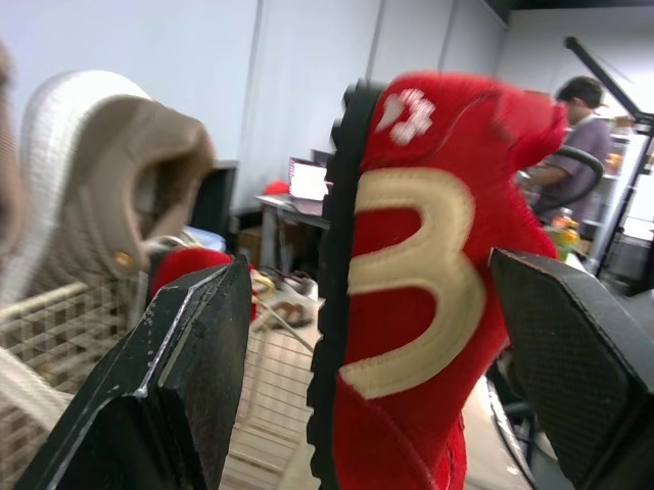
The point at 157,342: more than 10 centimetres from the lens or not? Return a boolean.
False

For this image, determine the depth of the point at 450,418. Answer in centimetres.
~11.3 centimetres.

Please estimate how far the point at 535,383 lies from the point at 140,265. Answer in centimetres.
~22.1 centimetres.

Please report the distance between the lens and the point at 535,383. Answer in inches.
~3.1 inches.

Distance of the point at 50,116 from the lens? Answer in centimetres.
~23.8 centimetres.

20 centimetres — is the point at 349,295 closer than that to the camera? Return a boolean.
True

